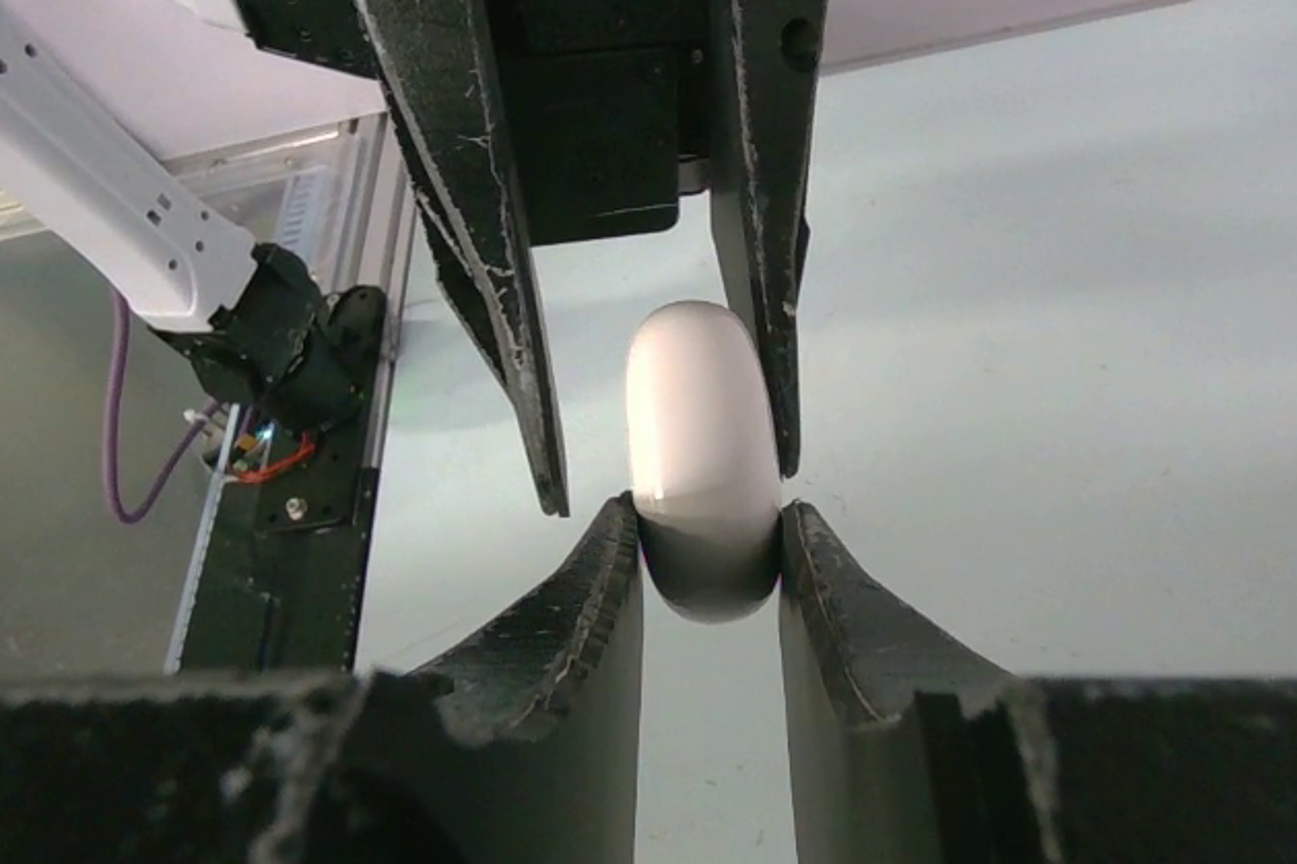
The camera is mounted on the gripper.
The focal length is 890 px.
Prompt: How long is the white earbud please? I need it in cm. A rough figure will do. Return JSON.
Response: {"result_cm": 5}

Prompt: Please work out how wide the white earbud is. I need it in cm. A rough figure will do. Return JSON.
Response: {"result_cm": 2}

